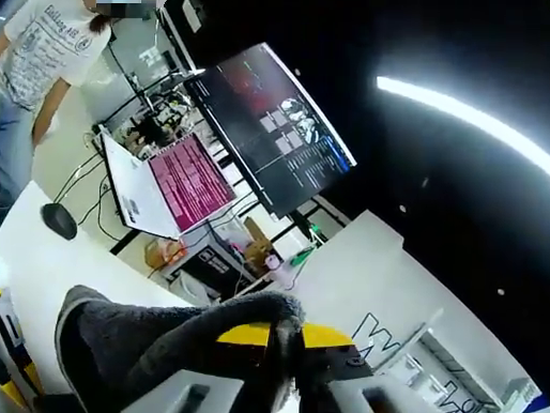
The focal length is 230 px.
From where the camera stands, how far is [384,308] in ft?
7.466

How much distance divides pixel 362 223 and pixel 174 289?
2524mm

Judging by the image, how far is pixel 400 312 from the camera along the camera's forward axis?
2166mm

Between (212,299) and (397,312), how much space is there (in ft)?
7.309

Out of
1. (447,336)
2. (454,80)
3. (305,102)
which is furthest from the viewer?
(447,336)

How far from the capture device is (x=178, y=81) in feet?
9.085

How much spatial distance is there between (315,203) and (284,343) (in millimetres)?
4182

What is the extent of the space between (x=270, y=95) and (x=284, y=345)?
0.767m

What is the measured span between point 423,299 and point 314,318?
139.3 cm

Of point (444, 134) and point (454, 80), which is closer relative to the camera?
point (454, 80)

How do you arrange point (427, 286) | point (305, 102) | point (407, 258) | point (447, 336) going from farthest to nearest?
1. point (407, 258)
2. point (427, 286)
3. point (447, 336)
4. point (305, 102)

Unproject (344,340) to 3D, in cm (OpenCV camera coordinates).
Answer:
(2.8, 5.5, 7.7)

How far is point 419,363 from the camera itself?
1657 mm

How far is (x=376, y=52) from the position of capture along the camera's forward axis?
1.624m

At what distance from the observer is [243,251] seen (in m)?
2.741

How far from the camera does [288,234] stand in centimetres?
396.6

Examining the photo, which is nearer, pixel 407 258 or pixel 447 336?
pixel 447 336

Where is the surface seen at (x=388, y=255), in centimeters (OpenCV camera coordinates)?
(148.8, 63.2, 264.4)

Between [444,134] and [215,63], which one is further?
[444,134]

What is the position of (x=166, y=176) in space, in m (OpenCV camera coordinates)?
(-0.383, -0.109, 0.728)

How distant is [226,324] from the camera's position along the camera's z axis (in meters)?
0.108

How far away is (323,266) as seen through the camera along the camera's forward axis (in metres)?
2.814

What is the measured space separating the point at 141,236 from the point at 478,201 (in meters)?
3.611
